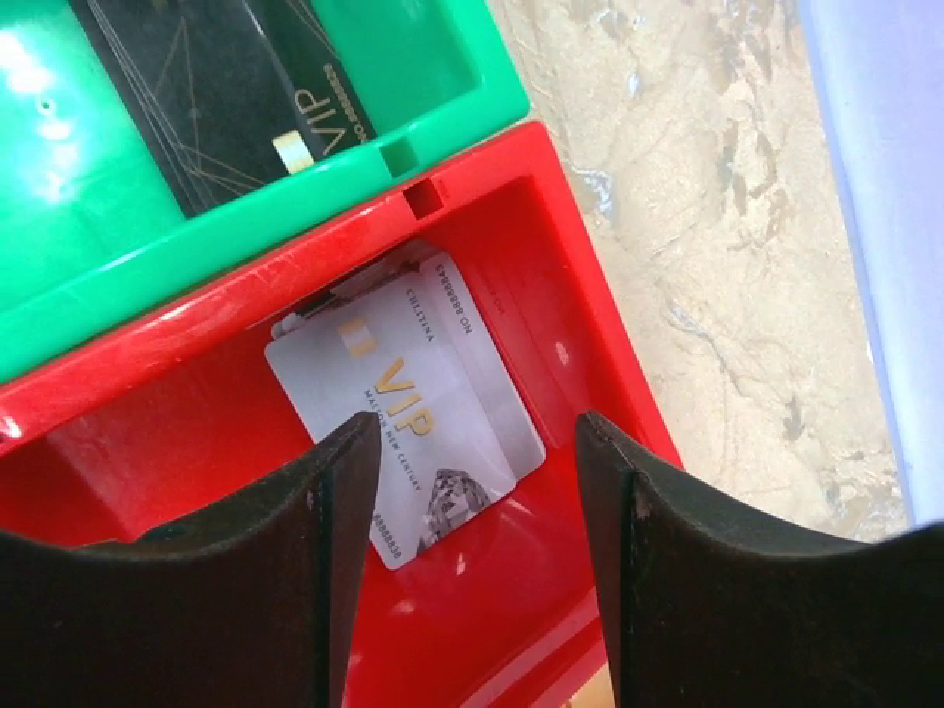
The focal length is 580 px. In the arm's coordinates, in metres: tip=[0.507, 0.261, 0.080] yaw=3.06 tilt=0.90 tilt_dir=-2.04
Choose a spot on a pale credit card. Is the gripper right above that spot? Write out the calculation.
Pale credit card: pixel (407, 353)
Where the gripper would land: (419, 400)
Gap right in the picture ~ -0.003 m
Gap up in the picture ~ 0.016 m
Picture right, in the arm's axes = (cos(yaw), sin(yaw)) = (cos(3.06), sin(3.06)) = (-0.997, 0.082)
Picture up, in the arm's axes = (-sin(yaw), cos(yaw)) = (-0.082, -0.997)
Move = gap right * picture right + gap up * picture up = -0.003 * (-0.997, 0.082) + 0.016 * (-0.082, -0.997) = (0.002, -0.016) m
Goal = tip + move = (0.507, 0.261) + (0.002, -0.016) = (0.509, 0.245) m
Distance to move = sqrt(0.002**2 + (-0.016)**2) = 0.016 m
Lined up (within 0.02 m)? 0.016 < 0.02, so yes
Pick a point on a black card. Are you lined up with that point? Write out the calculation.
Black card: pixel (238, 92)
Where the gripper would land: (419, 400)
Gap right in the picture ~ -0.052 m
Gap up in the picture ~ 0.093 m
Picture right, in the arm's axes = (cos(yaw), sin(yaw)) = (cos(3.06), sin(3.06)) = (-0.997, 0.082)
Picture up, in the arm's axes = (-sin(yaw), cos(yaw)) = (-0.082, -0.997)
Move = gap right * picture right + gap up * picture up = -0.052 * (-0.997, 0.082) + 0.093 * (-0.082, -0.997) = (0.044, -0.097) m
Goal = tip + move = (0.507, 0.261) + (0.044, -0.097) = (0.551, 0.164) m
Distance to move = sqrt(0.044**2 + (-0.097)**2) = 0.107 m
Lined up (within 0.02 m)? 0.107 >= 0.02, so no
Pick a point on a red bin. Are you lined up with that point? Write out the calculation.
Red bin: pixel (168, 413)
Where the gripper would land: (419, 400)
Gap right in the picture ~ -0.073 m
Gap up in the picture ~ -0.001 m
Picture right, in the arm's axes = (cos(yaw), sin(yaw)) = (cos(3.06), sin(3.06)) = (-0.997, 0.082)
Picture up, in the arm's axes = (-sin(yaw), cos(yaw)) = (-0.082, -0.997)
Move = gap right * picture right + gap up * picture up = -0.073 * (-0.997, 0.082) + (-0.001) * (-0.082, -0.997) = (0.073, -0.005) m
Goal = tip + move = (0.507, 0.261) + (0.073, -0.005) = (0.580, 0.256) m
Distance to move = sqrt(0.073**2 + (-0.005)**2) = 0.073 m
Lined up (within 0.02 m)? 0.073 >= 0.02, so no
